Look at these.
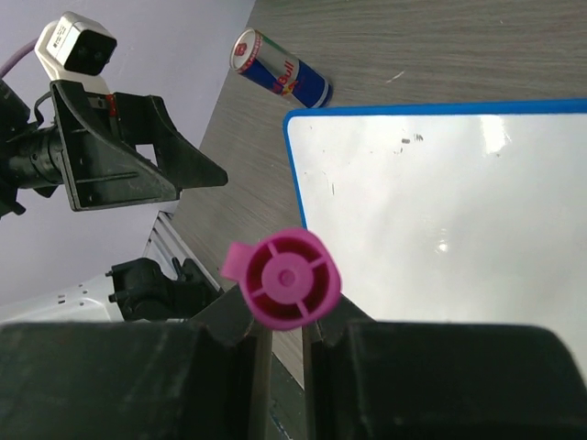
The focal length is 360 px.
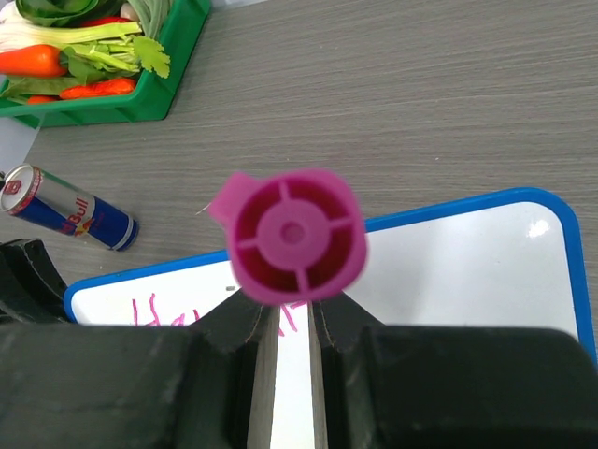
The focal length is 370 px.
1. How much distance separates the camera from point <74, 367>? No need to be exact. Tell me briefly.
It's 3 cm away.
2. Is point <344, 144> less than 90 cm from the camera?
Yep.
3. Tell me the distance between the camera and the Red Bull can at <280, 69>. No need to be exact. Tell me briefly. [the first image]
It's about 42 cm away.
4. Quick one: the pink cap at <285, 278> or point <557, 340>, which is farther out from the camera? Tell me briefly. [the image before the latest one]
That would be the pink cap at <285, 278>.
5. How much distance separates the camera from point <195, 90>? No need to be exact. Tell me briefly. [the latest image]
Estimated at 50 cm.
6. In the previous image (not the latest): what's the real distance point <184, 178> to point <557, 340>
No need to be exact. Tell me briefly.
Roughly 37 cm in a straight line.
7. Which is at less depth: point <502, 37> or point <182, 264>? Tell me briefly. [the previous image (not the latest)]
Point <502, 37>, I think.
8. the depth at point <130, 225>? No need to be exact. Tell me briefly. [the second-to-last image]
Roughly 81 cm from the viewpoint.
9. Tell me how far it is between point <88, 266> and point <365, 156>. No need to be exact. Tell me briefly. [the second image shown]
Looks like 37 cm.
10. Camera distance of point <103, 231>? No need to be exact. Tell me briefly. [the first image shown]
The camera is 78 cm from point <103, 231>.
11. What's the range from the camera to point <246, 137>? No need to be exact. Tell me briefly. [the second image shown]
Point <246, 137> sits about 43 cm away.
